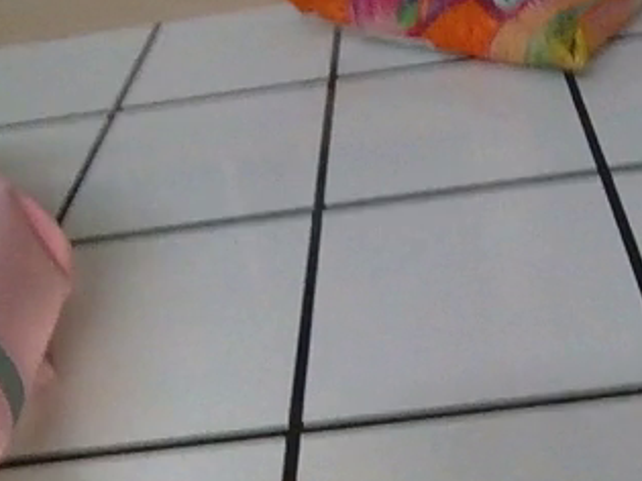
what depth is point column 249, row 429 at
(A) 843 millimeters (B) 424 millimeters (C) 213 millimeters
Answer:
C
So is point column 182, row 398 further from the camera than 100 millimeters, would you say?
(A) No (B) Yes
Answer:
B
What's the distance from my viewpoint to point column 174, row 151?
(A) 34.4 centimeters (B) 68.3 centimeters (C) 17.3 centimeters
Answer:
A
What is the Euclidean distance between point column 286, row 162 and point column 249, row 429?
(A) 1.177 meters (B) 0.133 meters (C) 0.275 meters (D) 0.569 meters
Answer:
B
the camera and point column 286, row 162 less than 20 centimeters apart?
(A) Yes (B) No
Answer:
B
